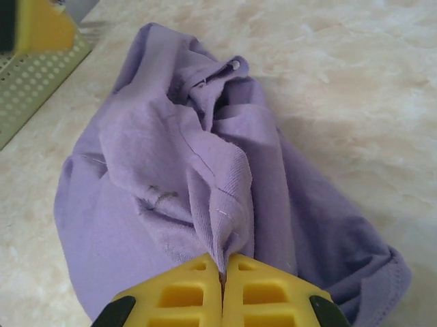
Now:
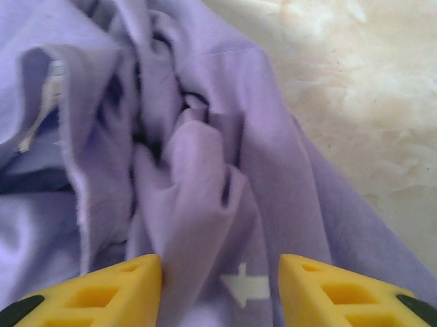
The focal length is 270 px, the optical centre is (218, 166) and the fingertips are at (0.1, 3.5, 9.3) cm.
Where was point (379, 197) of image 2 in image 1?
[332, 177]
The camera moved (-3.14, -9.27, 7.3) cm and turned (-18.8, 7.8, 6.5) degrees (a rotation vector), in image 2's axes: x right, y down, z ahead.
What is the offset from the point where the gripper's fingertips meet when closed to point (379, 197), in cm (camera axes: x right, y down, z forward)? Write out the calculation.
Match in image 1: (332, 177)
Lens distortion: small
Corrected for the turn = (332, 177) rotated by (18.8, -7.8, -6.5) degrees = (290, 77)
Disparity in y = 77 − 197 = -120 px
Pixels from centre = 77 − 166 = -89 px
Depth = (focal length × move down − pixels from centre × move ahead) ÷ disparity = (270 × (-9.27) − (-89) × 7.3) ÷ (-120) = (-2502.9 − (-649.7)) ÷ (-120) = -1853.2 ÷ (-120) = 15.4 cm
Right of the camera = (x − centre x) × depth ÷ focal length = (379 − 218) × 15.4 ÷ 270 = 9.2 cm
Down from the camera = (y − centre y) × depth ÷ focal length = (197 − 166) × 15.4 ÷ 270 = 1.8 cm
From the fingertips = (right, down, depth) − fingertips = (9.2, 1.8, 15.4) − (0.1, 3.5, 9.3) = (9.1, -1.7, 6.1) cm
Would closing now pinch that exact spot? no
